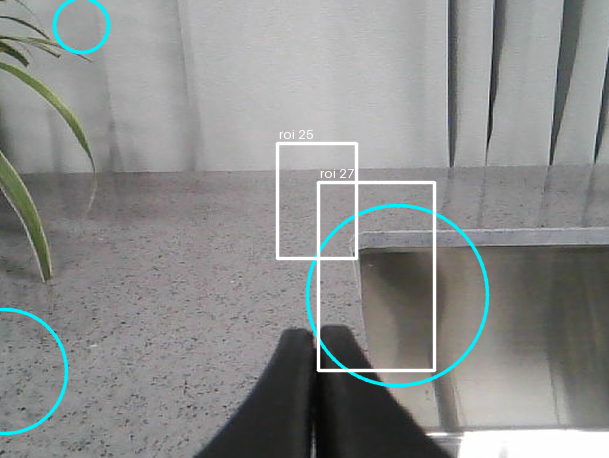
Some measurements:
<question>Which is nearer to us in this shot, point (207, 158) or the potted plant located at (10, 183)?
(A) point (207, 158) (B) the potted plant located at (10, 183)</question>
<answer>(B)</answer>
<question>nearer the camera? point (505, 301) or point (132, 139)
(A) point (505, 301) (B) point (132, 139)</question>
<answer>(A)</answer>
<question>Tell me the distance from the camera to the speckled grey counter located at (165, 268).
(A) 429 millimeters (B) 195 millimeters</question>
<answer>(A)</answer>
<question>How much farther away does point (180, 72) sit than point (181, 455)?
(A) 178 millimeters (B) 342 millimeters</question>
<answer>(B)</answer>
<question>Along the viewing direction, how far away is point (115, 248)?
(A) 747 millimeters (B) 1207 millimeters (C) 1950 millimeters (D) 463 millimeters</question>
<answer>(D)</answer>
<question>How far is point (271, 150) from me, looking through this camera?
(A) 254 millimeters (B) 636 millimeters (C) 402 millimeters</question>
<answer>(B)</answer>
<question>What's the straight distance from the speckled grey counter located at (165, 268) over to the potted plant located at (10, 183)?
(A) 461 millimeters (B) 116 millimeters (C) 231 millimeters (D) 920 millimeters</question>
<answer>(B)</answer>
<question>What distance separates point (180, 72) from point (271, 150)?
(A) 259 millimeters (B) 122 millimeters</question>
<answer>(B)</answer>
